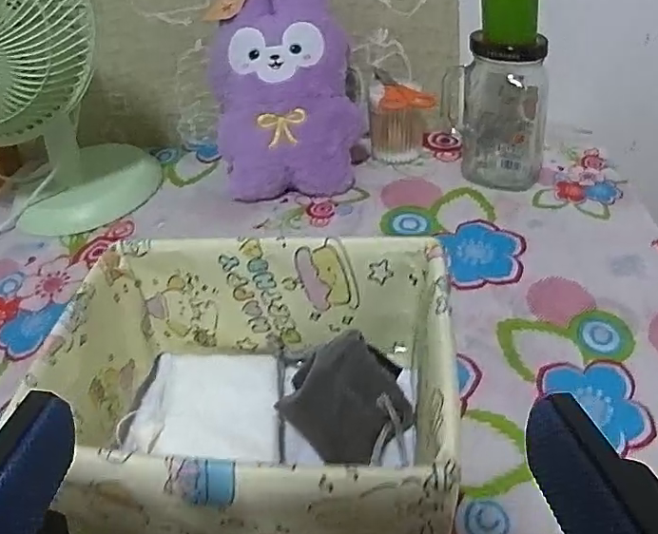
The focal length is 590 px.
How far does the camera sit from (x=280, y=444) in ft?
0.980

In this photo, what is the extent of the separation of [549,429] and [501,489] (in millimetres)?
209

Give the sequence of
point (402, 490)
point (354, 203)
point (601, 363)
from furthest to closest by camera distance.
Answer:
1. point (354, 203)
2. point (601, 363)
3. point (402, 490)

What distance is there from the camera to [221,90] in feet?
1.765

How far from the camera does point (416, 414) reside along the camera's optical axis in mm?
287

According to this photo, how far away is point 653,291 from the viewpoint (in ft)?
1.314

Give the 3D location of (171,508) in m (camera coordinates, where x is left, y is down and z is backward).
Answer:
(0.062, 0.098, -0.216)

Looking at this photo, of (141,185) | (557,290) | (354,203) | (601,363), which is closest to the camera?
(601,363)

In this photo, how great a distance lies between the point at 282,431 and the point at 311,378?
3.4 centimetres

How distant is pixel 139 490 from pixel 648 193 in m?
0.698

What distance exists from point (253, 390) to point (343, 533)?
0.122 metres

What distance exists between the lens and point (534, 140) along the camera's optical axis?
1.634 feet

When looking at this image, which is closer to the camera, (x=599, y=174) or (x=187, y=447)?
(x=187, y=447)

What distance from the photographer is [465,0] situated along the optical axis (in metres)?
0.556

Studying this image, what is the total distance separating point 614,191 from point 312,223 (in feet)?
0.958

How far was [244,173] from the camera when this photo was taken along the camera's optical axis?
0.534 m

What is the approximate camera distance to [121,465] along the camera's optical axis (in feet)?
0.678

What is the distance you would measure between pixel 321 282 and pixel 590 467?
0.245 m

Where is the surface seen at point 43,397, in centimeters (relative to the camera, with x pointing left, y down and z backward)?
(5.5, 2.6, -10.2)

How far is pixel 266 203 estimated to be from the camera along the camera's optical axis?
545mm

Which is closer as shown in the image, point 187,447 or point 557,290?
point 187,447

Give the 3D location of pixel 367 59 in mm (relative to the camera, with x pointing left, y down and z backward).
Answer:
(-43, -222, -601)

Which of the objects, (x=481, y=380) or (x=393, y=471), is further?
(x=481, y=380)
